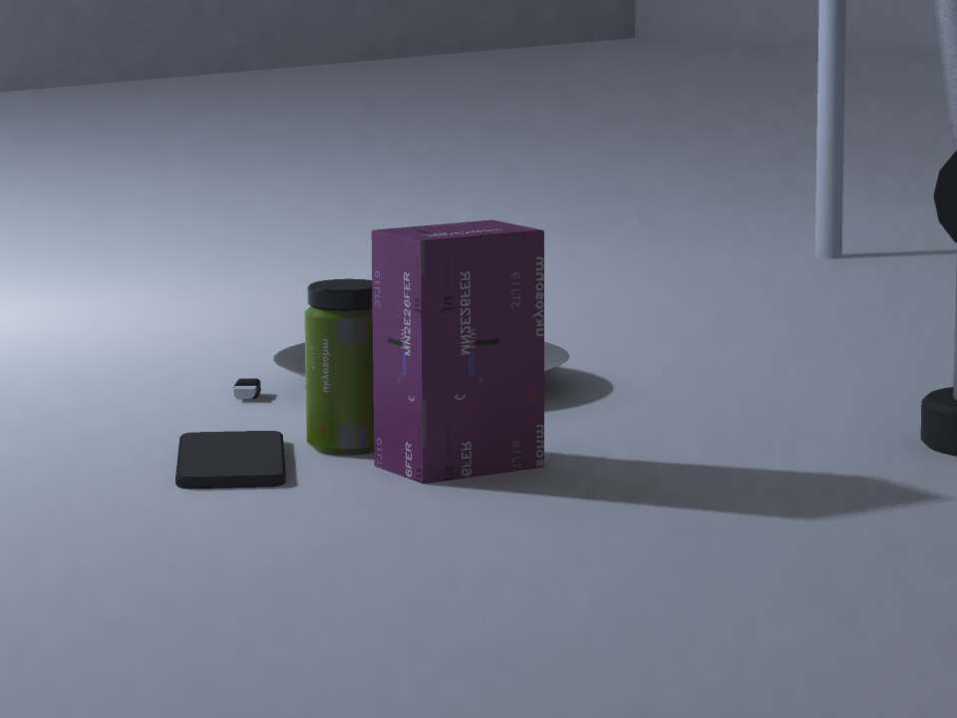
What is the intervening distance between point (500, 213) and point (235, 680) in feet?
6.277

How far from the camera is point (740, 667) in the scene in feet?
4.949

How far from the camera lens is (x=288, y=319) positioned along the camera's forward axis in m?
2.624

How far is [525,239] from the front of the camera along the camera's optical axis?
1960 millimetres

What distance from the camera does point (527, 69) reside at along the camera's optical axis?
5529 mm

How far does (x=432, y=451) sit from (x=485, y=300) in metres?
0.109

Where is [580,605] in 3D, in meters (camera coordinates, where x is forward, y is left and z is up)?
(1.633, -0.058, -0.141)

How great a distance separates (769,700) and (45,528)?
570 millimetres

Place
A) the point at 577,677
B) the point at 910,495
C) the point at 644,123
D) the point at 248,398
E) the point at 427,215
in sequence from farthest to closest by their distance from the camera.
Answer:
the point at 644,123, the point at 427,215, the point at 248,398, the point at 910,495, the point at 577,677

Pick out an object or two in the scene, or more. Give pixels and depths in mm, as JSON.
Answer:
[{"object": "box", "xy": [458, 349], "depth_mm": 1944}, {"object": "jar", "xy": [339, 367], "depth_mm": 2022}]

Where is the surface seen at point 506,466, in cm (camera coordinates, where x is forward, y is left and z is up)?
(197.9, -2.0, -7.4)

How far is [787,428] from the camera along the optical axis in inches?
83.65

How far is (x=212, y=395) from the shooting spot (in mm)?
2264

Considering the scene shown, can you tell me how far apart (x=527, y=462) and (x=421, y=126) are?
2.476 meters

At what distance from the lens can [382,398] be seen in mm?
1982

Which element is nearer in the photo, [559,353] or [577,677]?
[577,677]

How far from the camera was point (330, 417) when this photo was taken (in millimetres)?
2031

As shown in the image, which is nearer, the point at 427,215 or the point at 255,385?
the point at 255,385
